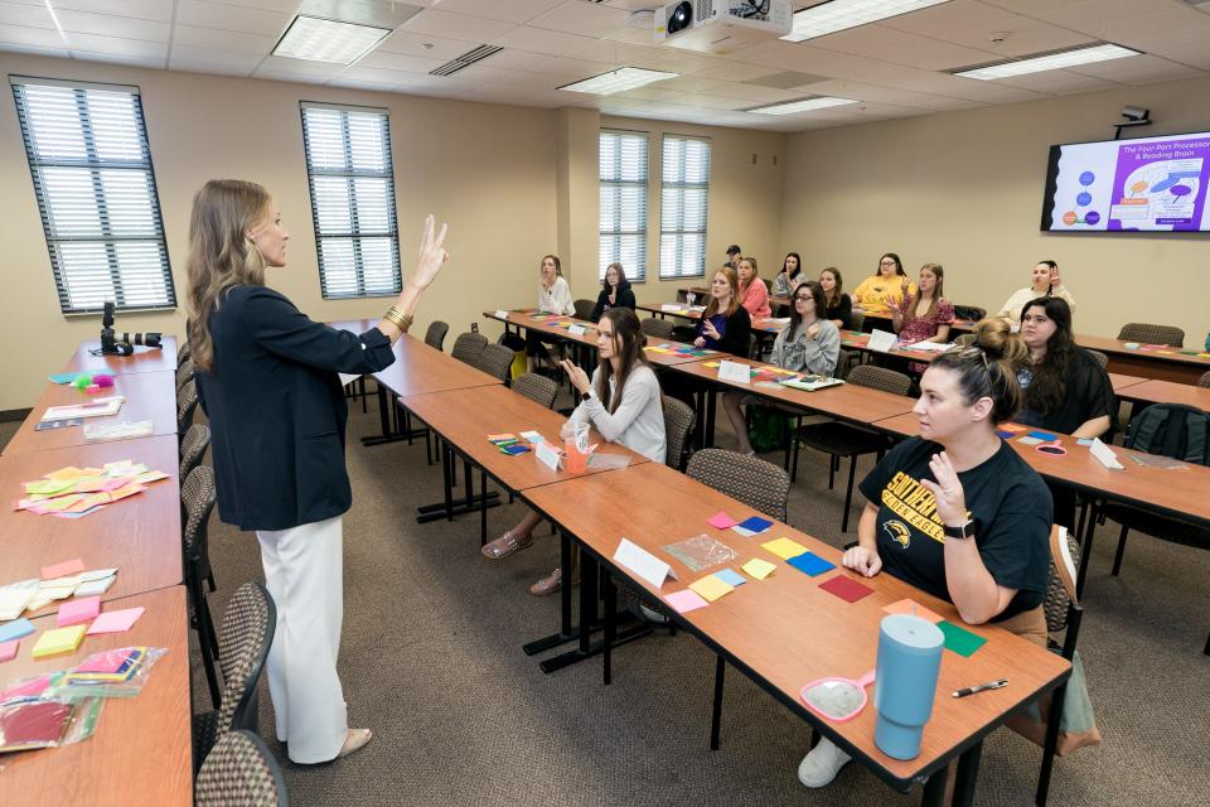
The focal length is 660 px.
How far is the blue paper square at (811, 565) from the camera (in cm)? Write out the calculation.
Endpoints: (786, 561), (835, 565)
Actual size ≈ 14.3 cm
Apparent size = √((835 - 786)² + (565 - 561)²) = 49 px
Depth = focal length × actual size / apparent size = 660 × 14.3 / 49 = 192.6 cm
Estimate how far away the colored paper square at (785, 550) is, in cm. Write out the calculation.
Endpoints: (761, 546), (809, 550)
Actual size ≈ 14.7 cm
Apparent size = √((809 - 761)² + (550 - 546)²) = 48 px
Depth = focal length × actual size / apparent size = 660 × 14.7 / 48 = 202.1 cm
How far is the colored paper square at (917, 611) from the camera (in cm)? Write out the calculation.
Endpoints: (883, 607), (944, 619)
Actual size ≈ 15.7 cm
Apparent size = √((944 - 883)² + (619 - 607)²) = 62 px
Depth = focal length × actual size / apparent size = 660 × 15.7 / 62 = 167.1 cm
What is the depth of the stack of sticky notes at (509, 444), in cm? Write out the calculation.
Endpoints: (488, 441), (530, 448)
Actual size ≈ 19.6 cm
Apparent size = √((530 - 488)² + (448 - 441)²) = 43 px
Depth = focal length × actual size / apparent size = 660 × 19.6 / 43 = 300.8 cm
